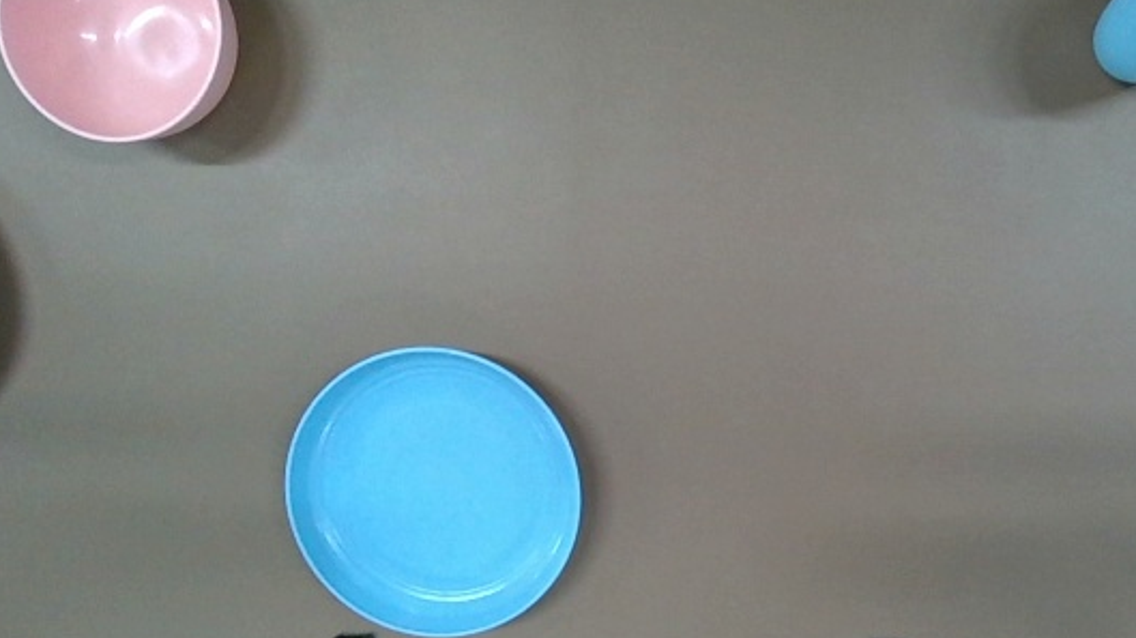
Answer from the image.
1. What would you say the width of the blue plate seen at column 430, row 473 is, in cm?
approximately 19.9 cm
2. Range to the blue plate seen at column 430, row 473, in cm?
approximately 56.6 cm
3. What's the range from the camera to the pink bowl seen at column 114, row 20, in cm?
approximately 52.4 cm
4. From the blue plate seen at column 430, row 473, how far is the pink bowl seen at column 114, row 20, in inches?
approximately 13.9 in
